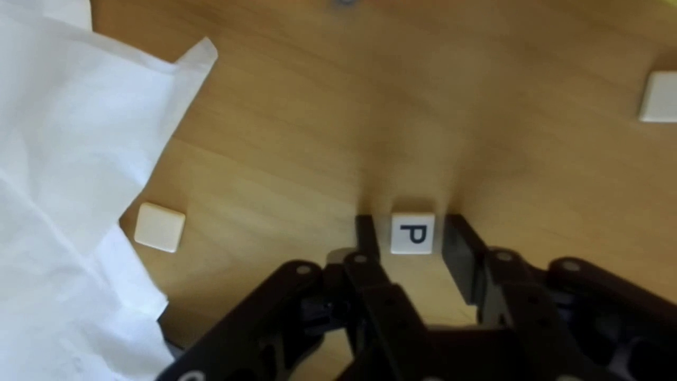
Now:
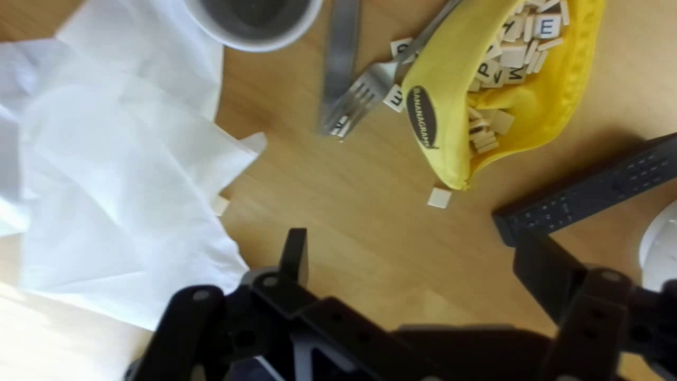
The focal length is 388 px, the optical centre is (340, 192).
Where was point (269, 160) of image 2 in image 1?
[236, 101]
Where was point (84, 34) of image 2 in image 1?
out of view
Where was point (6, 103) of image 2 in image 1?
out of view
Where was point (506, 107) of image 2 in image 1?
out of view
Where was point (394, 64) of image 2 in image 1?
out of view
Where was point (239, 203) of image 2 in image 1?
[210, 217]
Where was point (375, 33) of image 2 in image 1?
out of view
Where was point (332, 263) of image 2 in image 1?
[438, 308]
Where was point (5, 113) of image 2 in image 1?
out of view
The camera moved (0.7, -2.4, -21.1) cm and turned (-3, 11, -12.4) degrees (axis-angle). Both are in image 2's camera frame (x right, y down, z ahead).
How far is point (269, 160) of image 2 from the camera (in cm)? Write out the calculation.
Match in image 1: (236, 101)
Lens distortion: small
Without the rotation = (236, 101) rotated by (3, -11, 12.4) degrees = (176, 42)
Disparity in y = 42 - 160 = -118 px
Pixels from centre = 42 - 192 = -150 px
Depth = (focal length * move down - pixels from centre * move ahead) / disparity = (388 * (-2.4) - (-150) * (-21.1)) / (-118) = (-931.2 - 3165) / (-118) = -4096.2 / (-118) = 34.7 cm
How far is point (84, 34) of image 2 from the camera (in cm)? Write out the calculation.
Match in image 1: out of view, so can't triangulate
Depth: about 28.1 cm
